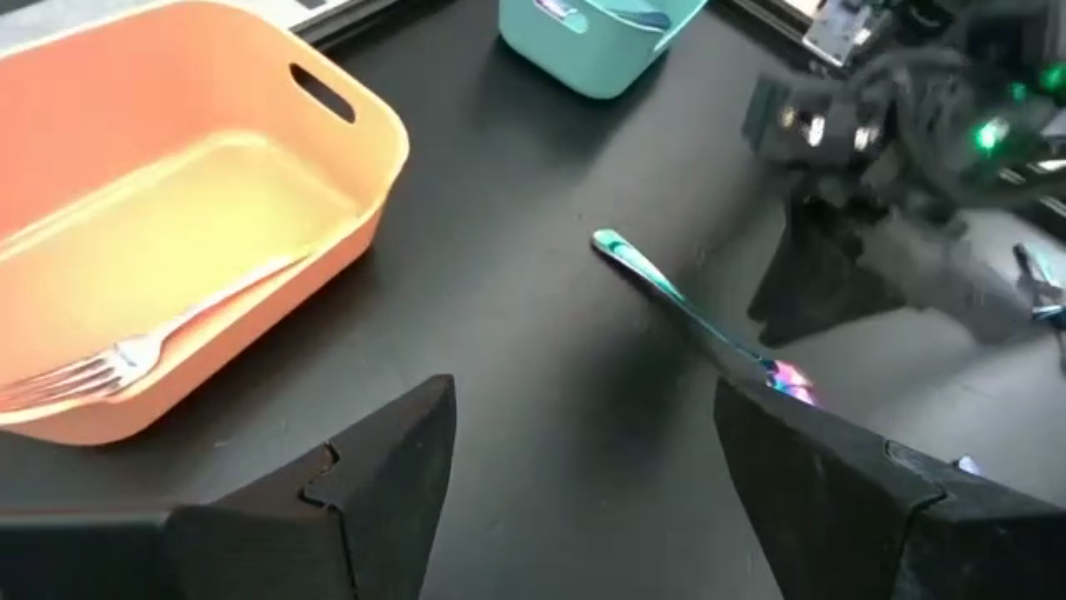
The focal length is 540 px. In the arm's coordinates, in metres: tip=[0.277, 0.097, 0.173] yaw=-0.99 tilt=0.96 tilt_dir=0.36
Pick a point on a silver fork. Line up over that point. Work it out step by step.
Silver fork: pixel (150, 347)
Where the gripper would land: (449, 541)
Gap right in the image: about -0.148 m
Gap up in the image: about 0.074 m
Image right, in the arm's axes = (cos(yaw), sin(yaw)) = (cos(-0.99), sin(-0.99)) = (0.549, -0.836)
Image up, in the arm's axes = (-sin(yaw), cos(yaw)) = (0.836, 0.549)
Move = gap right * image right + gap up * image up = -0.148 * (0.549, -0.836) + 0.074 * (0.836, 0.549) = (-0.019, 0.164) m
Target = tip + move = (0.277, 0.097) + (-0.019, 0.164) = (0.258, 0.261) m
Distance to move = sqrt((-0.019)^2 + 0.164^2) = 0.165 m
Lined up before moving (within 0.02 m)? 0.165 >= 0.02, so no
